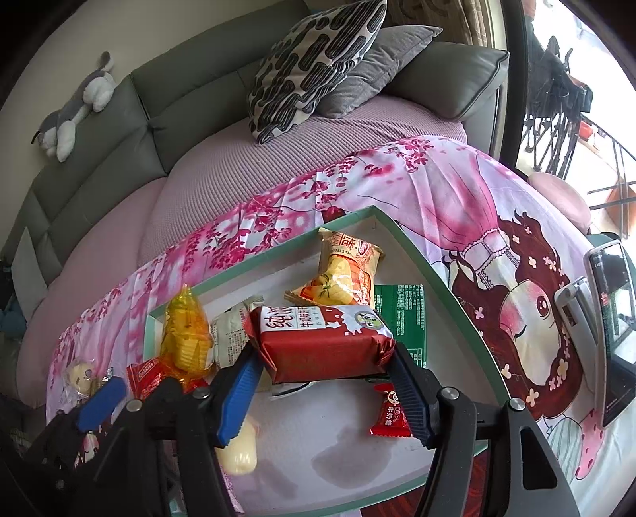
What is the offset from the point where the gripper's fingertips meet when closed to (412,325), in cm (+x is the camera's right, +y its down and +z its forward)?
(6.1, -0.6, 3.2)

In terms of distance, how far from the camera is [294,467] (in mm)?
146

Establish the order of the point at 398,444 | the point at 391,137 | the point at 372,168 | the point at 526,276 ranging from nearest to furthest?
the point at 398,444, the point at 526,276, the point at 372,168, the point at 391,137

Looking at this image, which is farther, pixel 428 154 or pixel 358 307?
pixel 428 154

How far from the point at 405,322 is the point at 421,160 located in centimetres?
26.4

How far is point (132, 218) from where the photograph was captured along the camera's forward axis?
1.793 ft

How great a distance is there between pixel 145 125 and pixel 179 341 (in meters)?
0.98

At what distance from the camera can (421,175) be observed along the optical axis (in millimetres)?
286

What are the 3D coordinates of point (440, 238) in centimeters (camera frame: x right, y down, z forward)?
(12.0, -4.4, 22.7)

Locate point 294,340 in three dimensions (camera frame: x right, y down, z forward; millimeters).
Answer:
(-12, 25, 101)

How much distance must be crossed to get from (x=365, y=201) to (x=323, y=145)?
185 millimetres

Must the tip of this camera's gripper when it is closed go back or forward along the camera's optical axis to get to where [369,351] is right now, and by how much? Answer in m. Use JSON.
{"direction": "back", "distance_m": 0.026}

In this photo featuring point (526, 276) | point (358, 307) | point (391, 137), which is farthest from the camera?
point (391, 137)

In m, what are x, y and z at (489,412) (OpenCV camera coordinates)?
(0.058, 0.046, 0.062)

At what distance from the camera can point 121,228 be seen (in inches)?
20.52

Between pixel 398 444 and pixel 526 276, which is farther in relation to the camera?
pixel 526 276

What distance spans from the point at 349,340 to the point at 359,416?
9.5cm

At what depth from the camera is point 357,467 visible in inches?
5.42

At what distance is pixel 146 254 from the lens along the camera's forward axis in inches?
15.62

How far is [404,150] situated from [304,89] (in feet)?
0.80

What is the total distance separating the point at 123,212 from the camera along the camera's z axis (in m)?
0.58

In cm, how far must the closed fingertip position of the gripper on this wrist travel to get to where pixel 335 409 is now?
7.1

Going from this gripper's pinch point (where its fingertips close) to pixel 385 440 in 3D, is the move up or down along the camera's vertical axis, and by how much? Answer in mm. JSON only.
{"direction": "down", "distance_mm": 77}

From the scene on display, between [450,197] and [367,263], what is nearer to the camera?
[367,263]

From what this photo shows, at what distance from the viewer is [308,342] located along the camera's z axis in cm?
10.1

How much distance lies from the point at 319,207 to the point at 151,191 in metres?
0.73

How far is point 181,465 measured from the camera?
40mm
